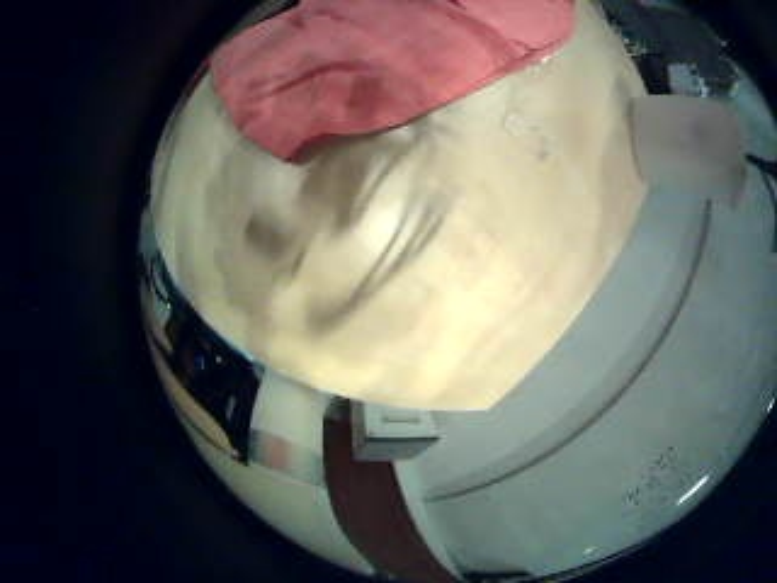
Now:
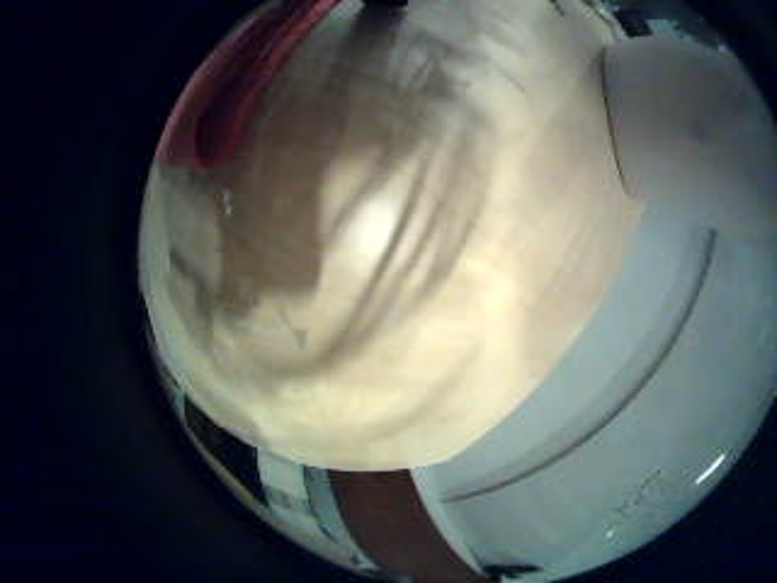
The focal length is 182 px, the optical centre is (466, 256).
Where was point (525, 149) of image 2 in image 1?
[606, 131]
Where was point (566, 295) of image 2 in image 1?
[613, 210]
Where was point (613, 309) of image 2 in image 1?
[619, 297]
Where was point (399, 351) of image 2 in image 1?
[567, 186]
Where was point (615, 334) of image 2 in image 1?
[622, 317]
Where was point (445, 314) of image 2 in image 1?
[583, 177]
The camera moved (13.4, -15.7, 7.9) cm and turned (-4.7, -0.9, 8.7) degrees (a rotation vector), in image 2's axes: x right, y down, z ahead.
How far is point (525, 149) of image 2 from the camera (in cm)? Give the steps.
In image 1: (606, 131)
Lens distortion: too large to triangulate
Depth ≈ 7.5 cm
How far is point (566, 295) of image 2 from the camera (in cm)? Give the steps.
In image 1: (613, 210)
Lens distortion: too large to triangulate
Depth ≈ 13.9 cm
